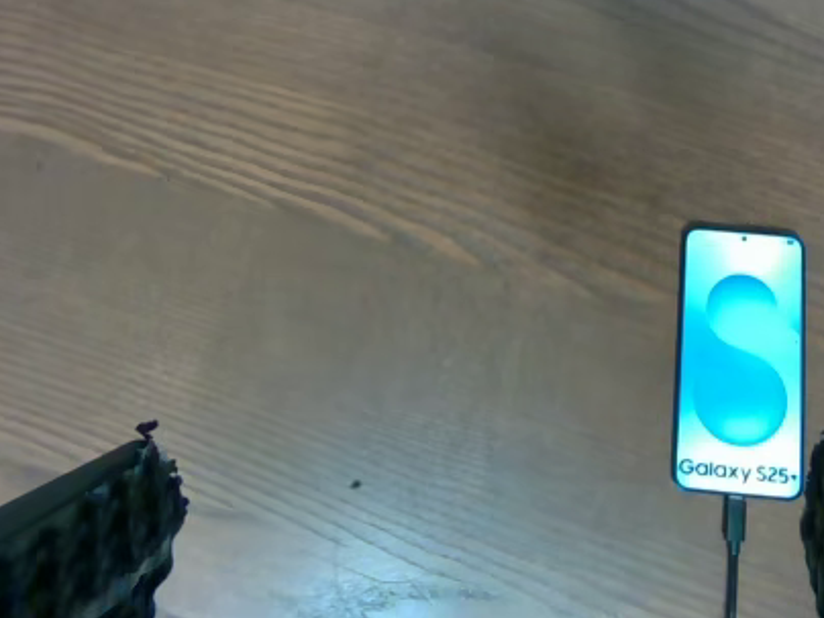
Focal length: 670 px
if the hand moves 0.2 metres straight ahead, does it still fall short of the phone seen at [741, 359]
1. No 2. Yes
2. Yes
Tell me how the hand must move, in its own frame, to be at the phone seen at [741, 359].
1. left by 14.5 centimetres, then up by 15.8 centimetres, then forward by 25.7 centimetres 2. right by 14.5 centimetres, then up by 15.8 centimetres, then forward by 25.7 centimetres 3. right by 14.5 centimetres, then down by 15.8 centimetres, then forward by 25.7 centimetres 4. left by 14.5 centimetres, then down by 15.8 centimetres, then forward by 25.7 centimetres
3. right by 14.5 centimetres, then down by 15.8 centimetres, then forward by 25.7 centimetres
